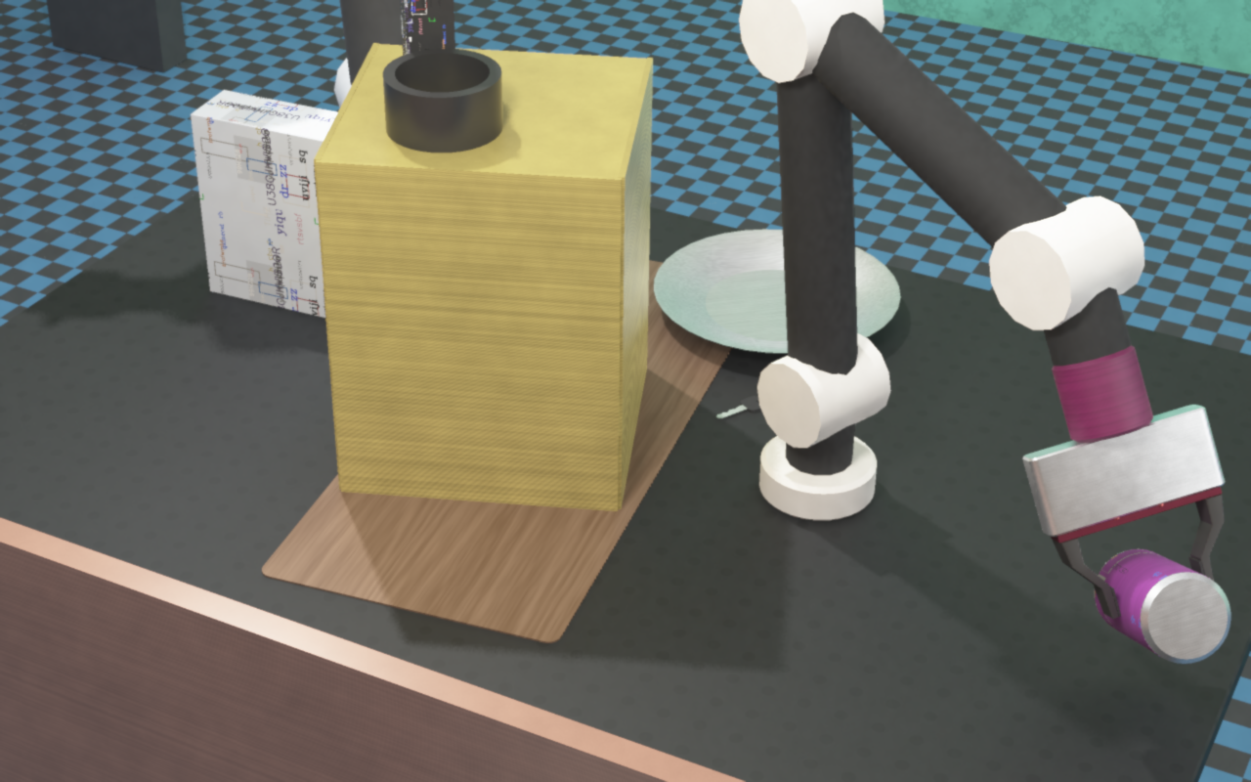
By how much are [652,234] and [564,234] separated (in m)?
0.569

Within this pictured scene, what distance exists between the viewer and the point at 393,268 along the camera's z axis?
169.7 cm

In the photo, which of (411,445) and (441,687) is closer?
(441,687)

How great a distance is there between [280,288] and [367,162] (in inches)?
17.80

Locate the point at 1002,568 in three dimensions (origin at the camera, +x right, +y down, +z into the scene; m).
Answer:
(0.313, 0.147, 1.745)

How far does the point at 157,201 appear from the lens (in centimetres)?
406.4

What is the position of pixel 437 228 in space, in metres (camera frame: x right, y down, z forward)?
(-0.150, -0.129, 1.672)

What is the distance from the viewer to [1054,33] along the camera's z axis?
15.621 ft

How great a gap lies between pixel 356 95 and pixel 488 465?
331 millimetres

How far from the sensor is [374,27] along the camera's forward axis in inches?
84.82

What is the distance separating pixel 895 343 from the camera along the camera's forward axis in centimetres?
204.4

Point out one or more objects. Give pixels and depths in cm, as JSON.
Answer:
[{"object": "box", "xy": [261, 198], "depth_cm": 202.7}, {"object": "key", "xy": [744, 407], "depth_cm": 194.2}]

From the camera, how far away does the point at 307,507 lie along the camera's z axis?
1.806m

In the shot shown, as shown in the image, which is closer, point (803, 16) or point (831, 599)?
point (803, 16)

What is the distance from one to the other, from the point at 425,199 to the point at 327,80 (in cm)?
296.8

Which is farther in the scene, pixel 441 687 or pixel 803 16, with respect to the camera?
pixel 803 16

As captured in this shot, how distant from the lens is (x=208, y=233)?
207.5 cm

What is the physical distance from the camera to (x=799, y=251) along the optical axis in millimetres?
1697
